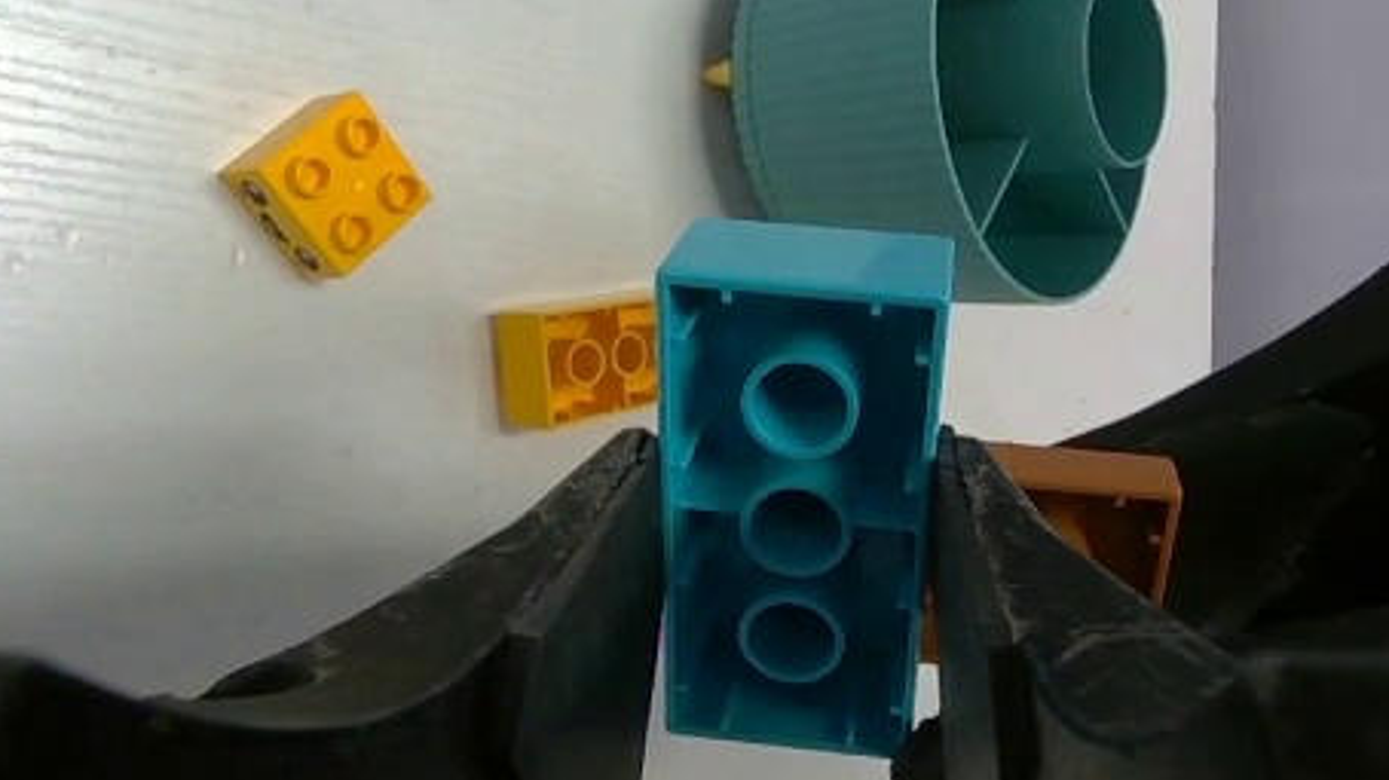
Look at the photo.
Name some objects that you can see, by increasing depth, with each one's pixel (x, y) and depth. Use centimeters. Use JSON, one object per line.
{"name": "orange toy brick", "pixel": [1118, 509], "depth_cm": 16.3}
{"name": "yellow toy brick", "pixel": [328, 185], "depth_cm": 26.9}
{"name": "yellow toy brick", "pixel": [558, 365], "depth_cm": 32.5}

